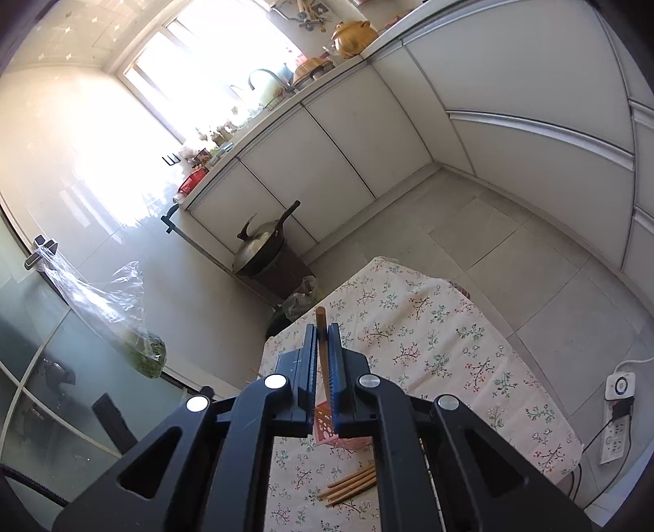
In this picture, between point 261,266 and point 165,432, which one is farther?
point 261,266

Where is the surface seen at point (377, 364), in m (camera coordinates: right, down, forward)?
(0.110, 0.191, 0.480)

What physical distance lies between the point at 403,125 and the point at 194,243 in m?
1.151

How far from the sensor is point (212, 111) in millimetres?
1439

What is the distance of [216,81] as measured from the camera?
1.314 m

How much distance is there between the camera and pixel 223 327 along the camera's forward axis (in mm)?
981

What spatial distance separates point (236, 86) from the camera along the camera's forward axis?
1.353 m

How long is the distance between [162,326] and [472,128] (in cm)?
125.9

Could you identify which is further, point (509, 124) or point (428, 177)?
point (428, 177)

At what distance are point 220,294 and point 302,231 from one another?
56.4 centimetres

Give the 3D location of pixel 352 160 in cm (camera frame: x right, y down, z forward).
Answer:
(15.3, -55.8, 118.8)

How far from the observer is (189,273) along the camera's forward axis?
98.3 centimetres

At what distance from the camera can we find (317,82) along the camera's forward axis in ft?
3.100

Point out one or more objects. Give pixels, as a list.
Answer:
- window (196, 82)

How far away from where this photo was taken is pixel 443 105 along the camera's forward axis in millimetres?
717

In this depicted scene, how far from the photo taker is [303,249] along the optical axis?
1.444 meters

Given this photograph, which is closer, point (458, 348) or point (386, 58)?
point (458, 348)

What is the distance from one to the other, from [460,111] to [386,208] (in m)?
0.758
